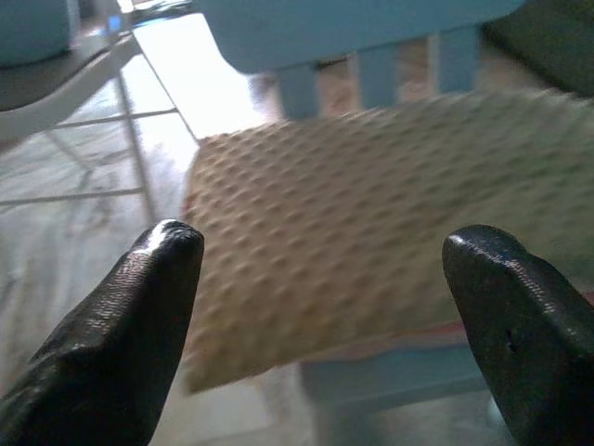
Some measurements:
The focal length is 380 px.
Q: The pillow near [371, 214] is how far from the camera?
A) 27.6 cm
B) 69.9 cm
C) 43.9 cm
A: A
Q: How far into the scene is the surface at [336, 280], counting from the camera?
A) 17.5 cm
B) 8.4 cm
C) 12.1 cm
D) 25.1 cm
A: D
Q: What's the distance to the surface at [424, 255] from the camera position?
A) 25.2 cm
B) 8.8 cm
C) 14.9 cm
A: A
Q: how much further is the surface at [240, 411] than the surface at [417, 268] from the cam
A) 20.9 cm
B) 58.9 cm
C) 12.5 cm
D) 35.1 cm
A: D
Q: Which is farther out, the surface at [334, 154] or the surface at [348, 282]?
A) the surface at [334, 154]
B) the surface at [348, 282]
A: A
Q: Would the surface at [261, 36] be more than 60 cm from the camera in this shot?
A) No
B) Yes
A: A
